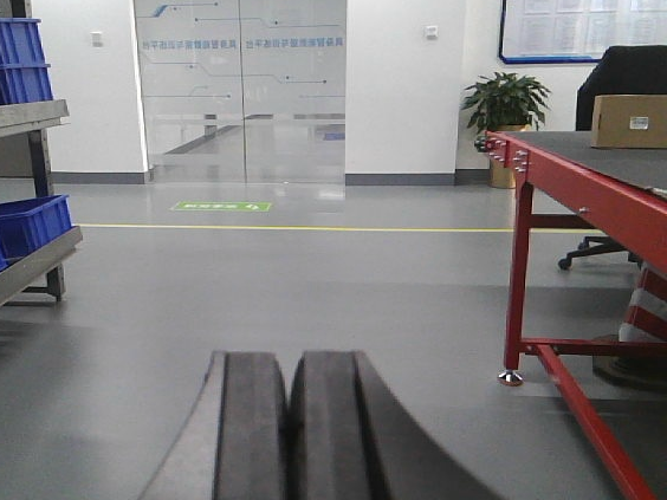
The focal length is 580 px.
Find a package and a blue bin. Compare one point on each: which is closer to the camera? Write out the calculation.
Package: at (628, 121), depth: about 176.9 cm
Blue bin: at (17, 83), depth: about 208.7 cm
Depths: 176.9 < 208.7
Closer: package
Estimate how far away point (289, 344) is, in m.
2.212
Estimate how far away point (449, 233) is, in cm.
361.6
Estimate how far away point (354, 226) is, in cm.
380.9
